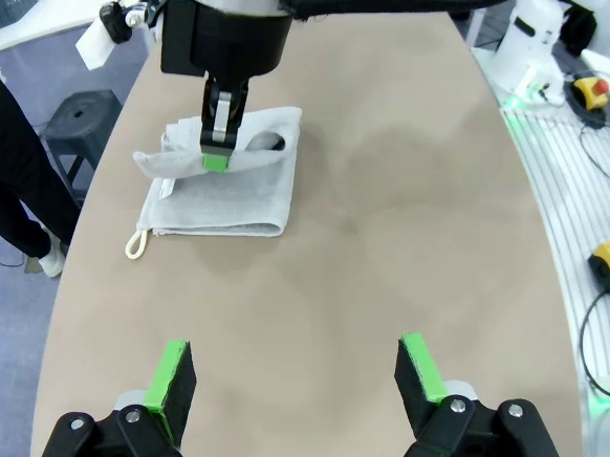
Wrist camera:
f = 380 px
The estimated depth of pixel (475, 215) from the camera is 436 mm.
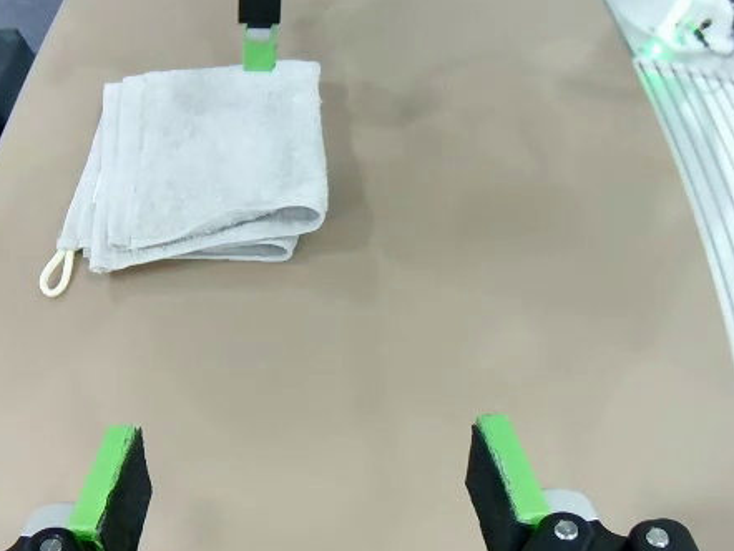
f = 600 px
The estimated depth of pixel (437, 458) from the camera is 356 mm.
